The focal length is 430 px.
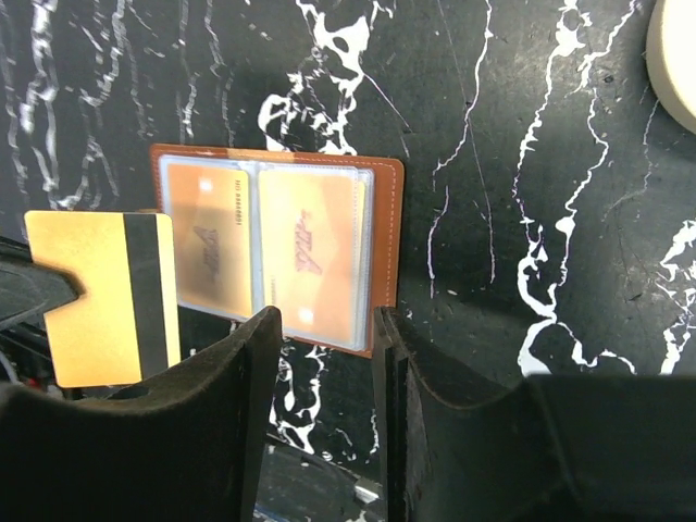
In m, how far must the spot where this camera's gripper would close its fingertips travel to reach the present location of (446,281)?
0.077

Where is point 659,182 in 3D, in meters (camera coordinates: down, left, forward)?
(-0.031, -0.115, 0.156)

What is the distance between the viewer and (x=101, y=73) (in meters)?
0.262

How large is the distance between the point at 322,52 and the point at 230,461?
179 mm

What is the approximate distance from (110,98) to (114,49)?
2.9cm

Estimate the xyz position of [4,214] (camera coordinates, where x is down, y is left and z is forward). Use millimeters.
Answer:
(-42, 289, 356)

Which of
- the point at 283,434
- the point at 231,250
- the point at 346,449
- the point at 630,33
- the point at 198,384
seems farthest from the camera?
the point at 283,434

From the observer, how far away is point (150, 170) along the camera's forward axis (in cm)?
26.7

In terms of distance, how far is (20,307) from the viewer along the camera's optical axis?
17.0 centimetres

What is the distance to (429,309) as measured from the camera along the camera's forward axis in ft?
0.693

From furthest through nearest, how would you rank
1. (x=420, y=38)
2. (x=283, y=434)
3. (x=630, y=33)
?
(x=283, y=434) > (x=420, y=38) > (x=630, y=33)

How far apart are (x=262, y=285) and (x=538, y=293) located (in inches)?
5.57

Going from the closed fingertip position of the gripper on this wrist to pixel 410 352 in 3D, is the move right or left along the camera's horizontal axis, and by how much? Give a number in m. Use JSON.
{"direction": "right", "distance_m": 0.022}

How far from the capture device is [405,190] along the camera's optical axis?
0.654ft

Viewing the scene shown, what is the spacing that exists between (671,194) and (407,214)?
0.102 meters

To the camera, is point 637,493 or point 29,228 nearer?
point 637,493

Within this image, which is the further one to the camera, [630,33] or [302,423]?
[302,423]

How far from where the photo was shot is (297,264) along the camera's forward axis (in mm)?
225

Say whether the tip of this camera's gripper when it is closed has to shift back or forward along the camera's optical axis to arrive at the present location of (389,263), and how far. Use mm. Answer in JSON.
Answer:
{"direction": "forward", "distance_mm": 57}

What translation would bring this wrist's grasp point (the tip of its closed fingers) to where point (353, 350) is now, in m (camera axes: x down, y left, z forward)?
(0.028, -0.011, 0.075)

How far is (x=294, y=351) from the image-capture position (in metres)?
0.257

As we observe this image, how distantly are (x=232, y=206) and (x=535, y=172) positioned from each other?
0.498 ft

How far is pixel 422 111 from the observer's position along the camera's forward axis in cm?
18.6

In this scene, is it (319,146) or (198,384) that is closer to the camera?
(198,384)

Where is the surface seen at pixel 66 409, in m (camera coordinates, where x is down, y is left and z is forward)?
(0.014, 0.027, 0.040)

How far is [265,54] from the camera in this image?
0.691 feet

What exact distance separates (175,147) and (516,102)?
0.599 ft
